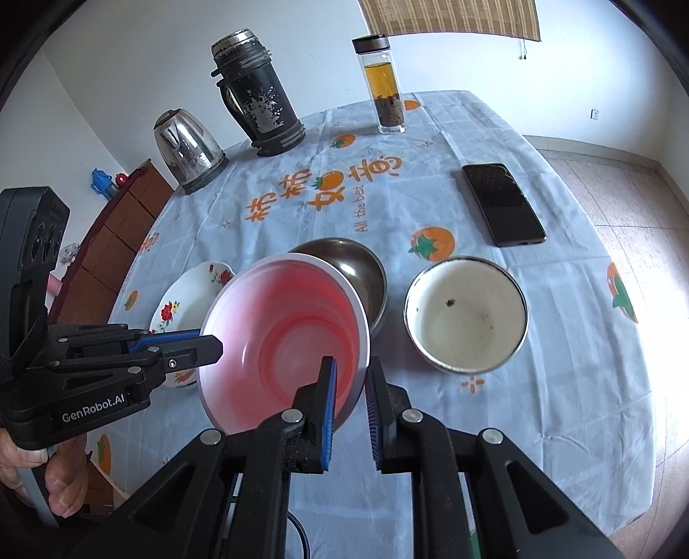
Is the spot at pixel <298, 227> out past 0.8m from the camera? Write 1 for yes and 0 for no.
0
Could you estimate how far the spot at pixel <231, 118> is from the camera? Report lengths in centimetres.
155.5cm
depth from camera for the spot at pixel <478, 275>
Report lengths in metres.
0.222m
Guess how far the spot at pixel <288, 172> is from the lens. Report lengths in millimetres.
477mm
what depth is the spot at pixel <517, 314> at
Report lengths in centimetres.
18.6cm
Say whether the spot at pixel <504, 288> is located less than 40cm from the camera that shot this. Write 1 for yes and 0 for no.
1
